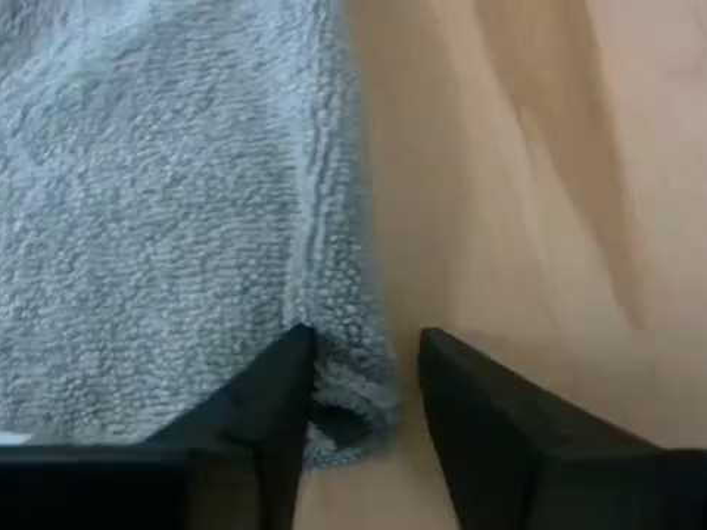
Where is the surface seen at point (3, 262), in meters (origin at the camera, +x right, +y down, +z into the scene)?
(-0.084, -0.001, 0.109)

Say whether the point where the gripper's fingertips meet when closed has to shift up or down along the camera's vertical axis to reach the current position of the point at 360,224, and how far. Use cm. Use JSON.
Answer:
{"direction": "up", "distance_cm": 2.9}

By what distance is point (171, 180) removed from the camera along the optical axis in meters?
0.109

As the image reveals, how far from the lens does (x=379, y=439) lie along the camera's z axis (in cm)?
9.9

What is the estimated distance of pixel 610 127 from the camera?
0.114 m

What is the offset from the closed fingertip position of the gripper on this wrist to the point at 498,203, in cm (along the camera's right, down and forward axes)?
(2.9, -3.4, 0.3)

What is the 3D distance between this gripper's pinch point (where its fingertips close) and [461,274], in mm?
27

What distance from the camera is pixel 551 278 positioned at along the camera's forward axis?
0.110m

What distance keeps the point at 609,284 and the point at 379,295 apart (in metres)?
0.052

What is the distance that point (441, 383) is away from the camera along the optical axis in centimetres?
9.0

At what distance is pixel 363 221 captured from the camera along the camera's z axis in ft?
0.337

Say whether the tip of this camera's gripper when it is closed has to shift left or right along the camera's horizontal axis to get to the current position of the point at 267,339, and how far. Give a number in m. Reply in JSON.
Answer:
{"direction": "left", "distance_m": 0.023}

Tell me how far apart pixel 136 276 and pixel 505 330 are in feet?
0.279

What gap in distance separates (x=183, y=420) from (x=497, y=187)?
0.085m

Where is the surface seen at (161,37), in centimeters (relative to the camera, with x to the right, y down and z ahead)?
(-4.6, -5.4, 11.2)

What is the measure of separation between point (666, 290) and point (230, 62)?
0.112m

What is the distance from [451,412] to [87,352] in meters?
0.081

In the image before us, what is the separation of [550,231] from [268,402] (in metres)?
0.077

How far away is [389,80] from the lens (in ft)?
0.385

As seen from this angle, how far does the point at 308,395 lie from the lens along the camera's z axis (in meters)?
0.098

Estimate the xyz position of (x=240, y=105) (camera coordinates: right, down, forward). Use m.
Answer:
(-0.026, -0.037, 0.110)

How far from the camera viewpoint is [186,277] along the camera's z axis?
0.107 m
